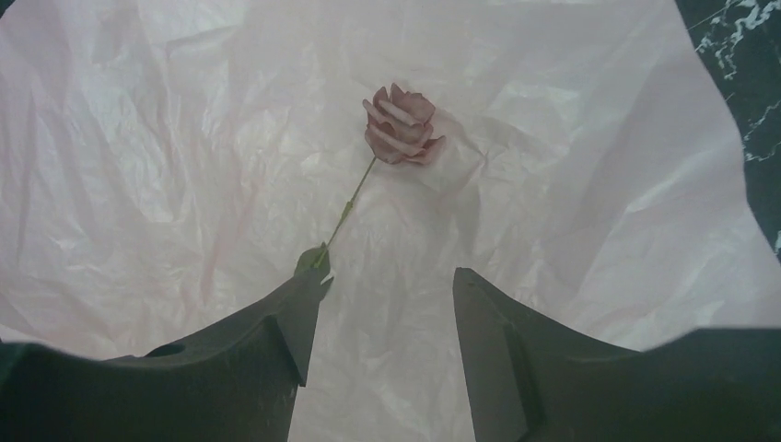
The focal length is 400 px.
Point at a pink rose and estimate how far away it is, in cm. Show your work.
Location: (400, 131)
Endpoints: (402, 92), (406, 160)
Apparent span = sqrt((406 - 402)^2 + (160 - 92)^2) = 68 px
Real span: about 3.9 cm
Distance = focal length * real span / apparent span = 400 * 3.9 / 68 = 22.9 cm
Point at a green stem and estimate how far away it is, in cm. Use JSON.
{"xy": [351, 203], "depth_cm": 26.9}
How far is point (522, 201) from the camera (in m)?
0.244
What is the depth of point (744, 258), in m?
0.219
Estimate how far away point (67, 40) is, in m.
0.250
